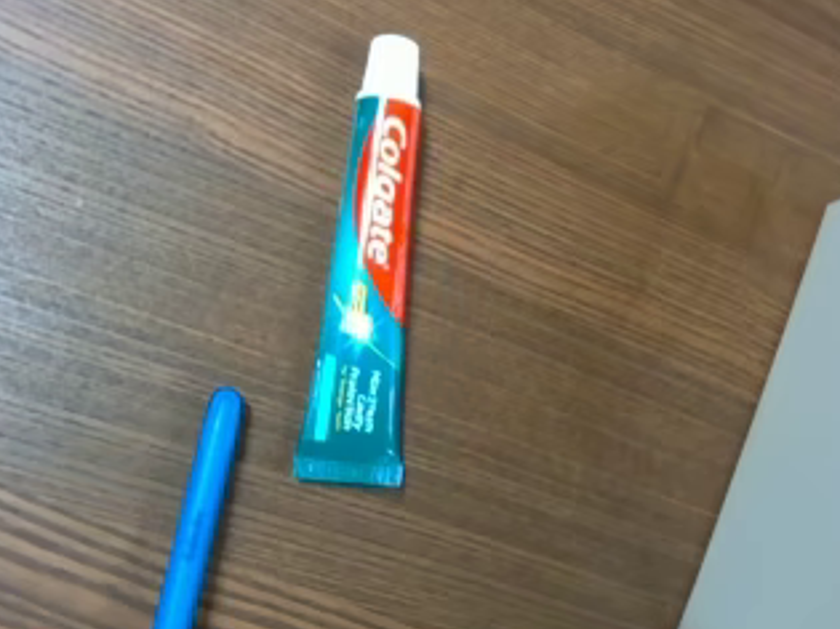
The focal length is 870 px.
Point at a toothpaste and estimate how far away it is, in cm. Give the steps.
Pixel: (350, 430)
Edges: (347, 484), (369, 56)
Apparent span = sqrt((369 - 347)^2 + (484 - 56)^2) = 429 px
True span: about 13.8 cm
Depth = focal length * true span / apparent span = 870 * 13.8 / 429 = 28.0 cm
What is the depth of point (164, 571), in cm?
26.1
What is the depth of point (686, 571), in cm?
31.1
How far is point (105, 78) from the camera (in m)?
0.269
